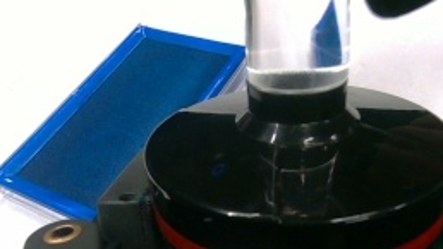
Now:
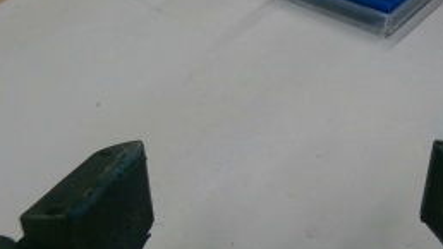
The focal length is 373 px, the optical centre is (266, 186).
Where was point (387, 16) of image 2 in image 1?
hidden
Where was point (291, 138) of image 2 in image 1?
out of view
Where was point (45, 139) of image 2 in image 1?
out of view
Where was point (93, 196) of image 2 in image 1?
on the gripper
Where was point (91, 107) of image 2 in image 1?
out of view
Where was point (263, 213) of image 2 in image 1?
out of view
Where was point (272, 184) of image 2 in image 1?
out of view
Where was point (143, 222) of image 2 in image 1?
on the gripper
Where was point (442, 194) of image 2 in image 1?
on the gripper
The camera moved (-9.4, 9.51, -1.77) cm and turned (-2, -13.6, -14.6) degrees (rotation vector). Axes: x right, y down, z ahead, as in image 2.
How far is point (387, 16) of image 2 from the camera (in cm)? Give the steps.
Same point in image 1: hidden, so can't triangulate
Estimated depth ≈ 19.6 cm
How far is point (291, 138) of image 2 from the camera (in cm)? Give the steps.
Same point in image 1: out of view, so can't triangulate
Estimated depth ≈ 17.7 cm
